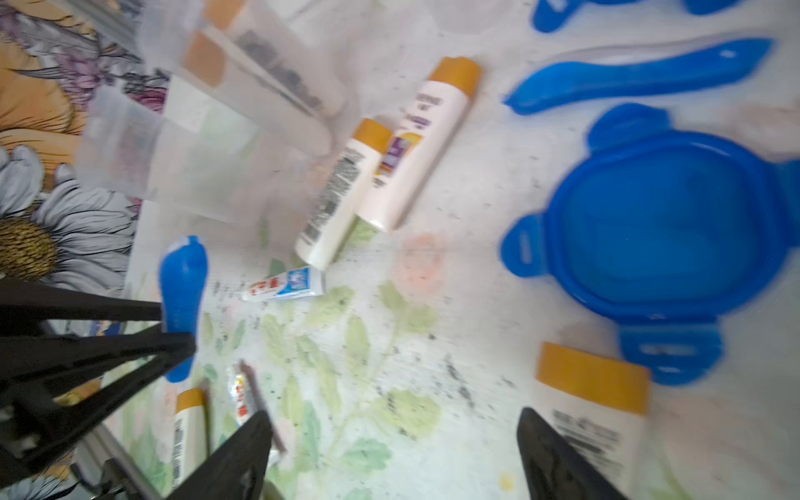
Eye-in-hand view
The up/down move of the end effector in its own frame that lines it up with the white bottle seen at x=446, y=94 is ten centimetres up.
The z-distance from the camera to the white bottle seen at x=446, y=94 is nineteen centimetres.
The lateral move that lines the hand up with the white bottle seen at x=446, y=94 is three centimetres right.
